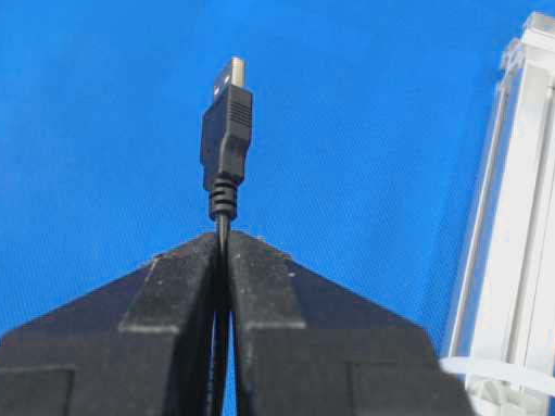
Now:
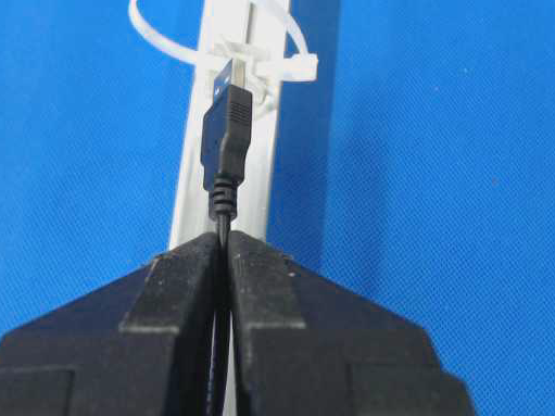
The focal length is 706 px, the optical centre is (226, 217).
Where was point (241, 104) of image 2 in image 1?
moved
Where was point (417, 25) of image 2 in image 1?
out of view
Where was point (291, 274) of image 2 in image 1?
on the gripper
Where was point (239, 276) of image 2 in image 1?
on the gripper
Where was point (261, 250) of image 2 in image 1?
on the gripper
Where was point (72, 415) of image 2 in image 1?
on the gripper
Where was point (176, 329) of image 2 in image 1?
on the gripper
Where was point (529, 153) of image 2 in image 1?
out of view
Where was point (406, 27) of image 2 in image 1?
out of view
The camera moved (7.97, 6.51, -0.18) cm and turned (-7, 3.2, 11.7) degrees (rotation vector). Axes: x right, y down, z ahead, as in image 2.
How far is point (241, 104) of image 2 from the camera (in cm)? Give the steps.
Match in image 1: it moved, so can't triangulate
Depth ≈ 15.1 cm
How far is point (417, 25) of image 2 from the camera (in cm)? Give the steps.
Match in image 1: out of view, so can't triangulate
Depth ≈ 27.1 cm
